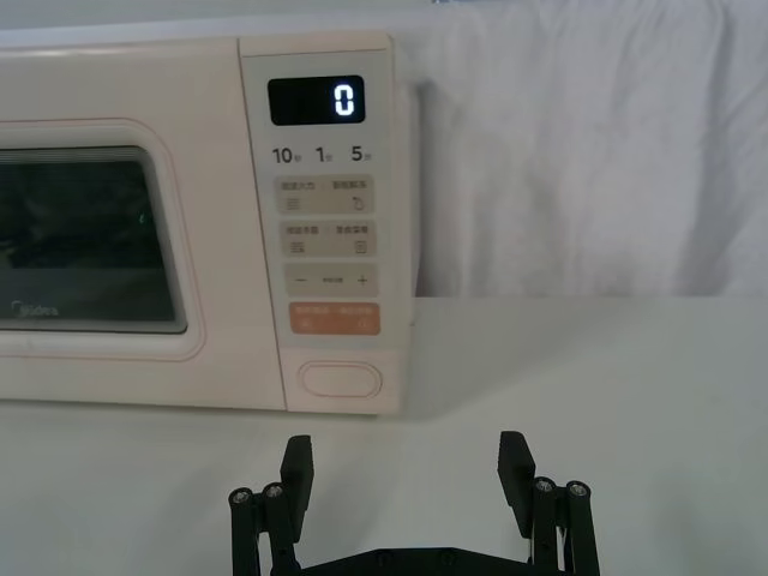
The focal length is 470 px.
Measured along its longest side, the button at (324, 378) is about 55 millimeters.
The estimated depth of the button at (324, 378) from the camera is 319 millimeters.
